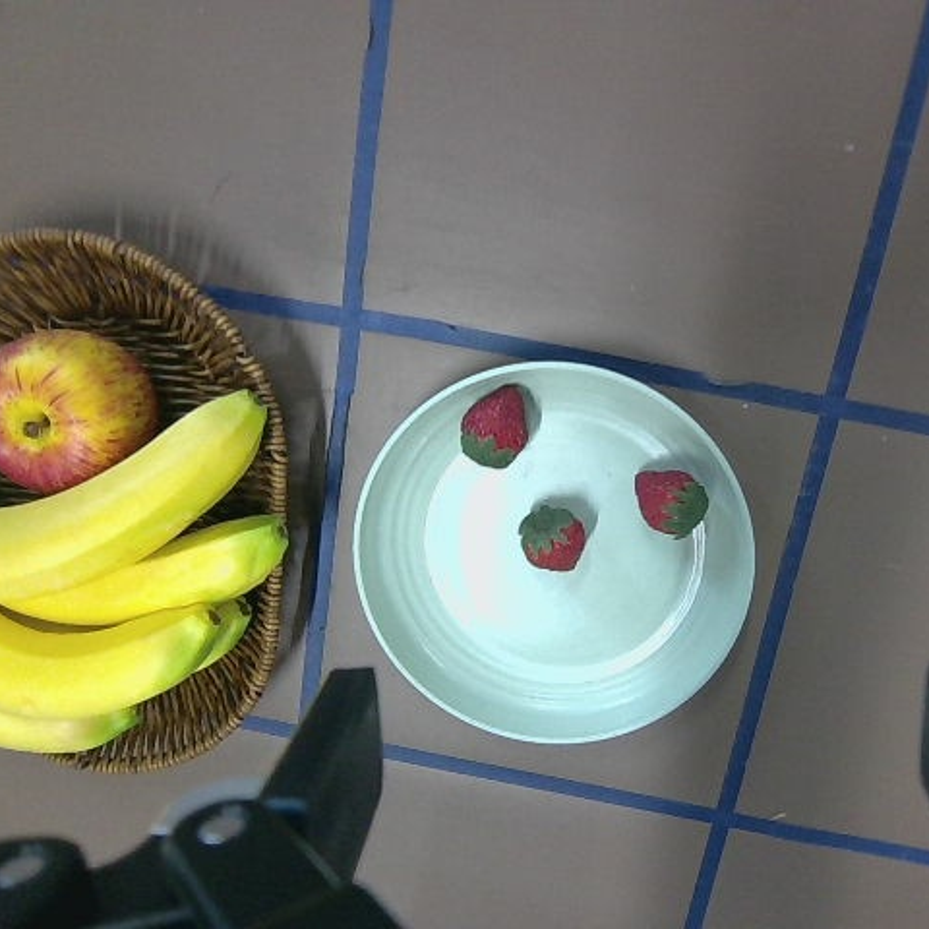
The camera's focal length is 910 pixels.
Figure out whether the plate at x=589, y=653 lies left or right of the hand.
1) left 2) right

1) left

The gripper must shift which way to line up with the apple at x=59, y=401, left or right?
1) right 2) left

2) left

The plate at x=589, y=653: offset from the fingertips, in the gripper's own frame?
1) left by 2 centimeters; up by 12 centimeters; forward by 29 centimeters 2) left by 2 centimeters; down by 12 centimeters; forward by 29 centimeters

2) left by 2 centimeters; down by 12 centimeters; forward by 29 centimeters

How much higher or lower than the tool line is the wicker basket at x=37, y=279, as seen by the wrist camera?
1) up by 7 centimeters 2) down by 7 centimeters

1) up by 7 centimeters

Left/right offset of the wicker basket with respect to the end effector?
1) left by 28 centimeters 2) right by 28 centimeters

1) left by 28 centimeters

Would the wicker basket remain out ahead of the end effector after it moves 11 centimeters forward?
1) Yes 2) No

1) Yes

